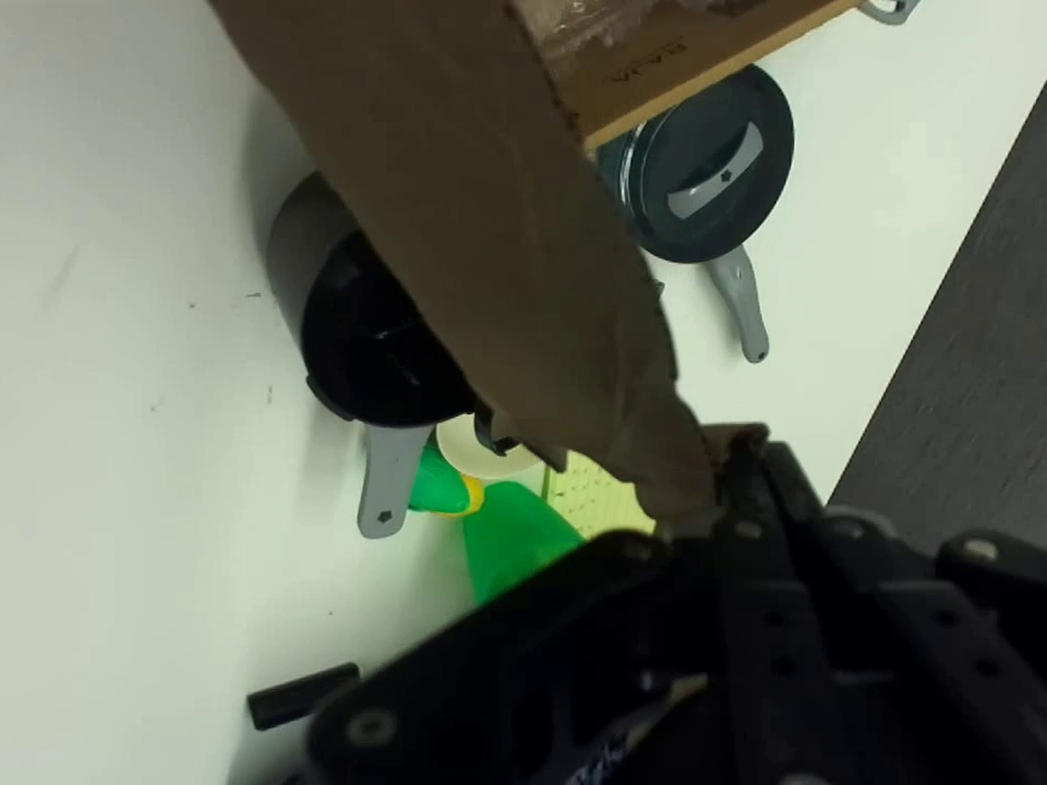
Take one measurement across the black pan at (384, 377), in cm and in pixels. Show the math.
Actual size ≈ 14.1 cm
Edge pixels: (312, 175), (417, 463)
Size in pixels = √((417 - 312)² + (463 - 175)²) = 307 px
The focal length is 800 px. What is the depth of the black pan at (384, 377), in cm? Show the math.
Distance = focal length · actual size / size in pixels = 800 · 14.1 / 307 = 36.7 cm
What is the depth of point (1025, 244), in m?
0.804
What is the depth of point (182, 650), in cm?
48.5
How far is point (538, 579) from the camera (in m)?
0.113
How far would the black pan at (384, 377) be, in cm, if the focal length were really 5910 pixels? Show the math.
Distance = focal length · actual size / size in pixels = 5910 · 14.1 / 307 = 271.4 cm
